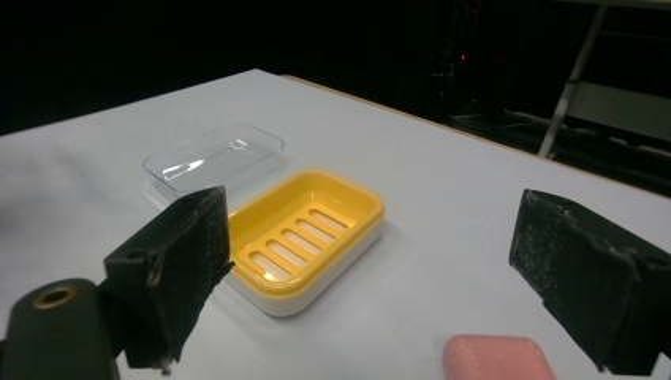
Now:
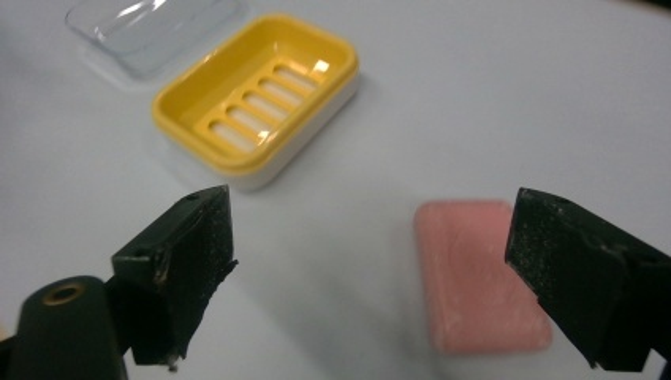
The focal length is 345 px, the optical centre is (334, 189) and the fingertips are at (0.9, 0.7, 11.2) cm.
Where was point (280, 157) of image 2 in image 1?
[314, 287]
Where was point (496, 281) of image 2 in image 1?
out of view
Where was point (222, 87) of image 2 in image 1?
[264, 224]
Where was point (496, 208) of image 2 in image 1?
[523, 343]
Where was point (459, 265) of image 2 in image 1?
out of view
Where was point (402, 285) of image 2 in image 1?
out of view
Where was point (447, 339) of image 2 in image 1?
out of view
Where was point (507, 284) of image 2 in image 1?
out of view
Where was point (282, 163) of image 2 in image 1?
[315, 293]
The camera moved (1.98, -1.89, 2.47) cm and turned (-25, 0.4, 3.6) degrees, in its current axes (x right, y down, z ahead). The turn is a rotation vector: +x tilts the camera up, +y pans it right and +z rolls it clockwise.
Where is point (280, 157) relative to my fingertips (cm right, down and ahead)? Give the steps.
Match in image 1: (314, 287)
Lens distortion: small
Without the rotation = (314, 287) rotated by (25, -0.4, -3.6) degrees = (313, 135)
Disparity in x = 313 - 280 = 33 px
Pixels from centre = 313 - 334 = -21 px
Depth = (focal length * move right - pixels from centre * move ahead) / disparity = (345 * 1.98 - (-21) * 2.47) / 33 = (683.1 - (-51.87)) / 33 = 734.97 / 33 = 22.3 cm
Right of the camera = (x - centre x) * depth / focal length = (280 - 334) * 22.3 / 345 = -3.5 cm
Down from the camera = (y - centre y) * depth / focal length = (157 - 189) * 22.3 / 345 = -2.1 cm
Offset = (right, down, depth) - fingertips = (-3.5, -2.1, 22.3) - (0.9, 0.7, 11.2) = (-4.4, -2.8, 11.1) cm
Would the fingertips close on that exact spot? no
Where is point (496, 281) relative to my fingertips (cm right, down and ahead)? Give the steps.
Match in image 1: out of view, so can't triangulate
Estimated depth ≈ 16.2 cm
Right of the camera = (x - centre x) * depth / focal length = (496 - 334) * 16.2 / 345 = 7.6 cm
Down from the camera = (y - centre y) * depth / focal length = (281 - 189) * 16.2 / 345 = 4.3 cm
Offset = (right, down, depth) - fingertips = (7.6, 4.3, 16.2) - (0.9, 0.7, 11.2) = (6.7, 3.6, 5.0) cm
Would the fingertips close on that exact spot? no
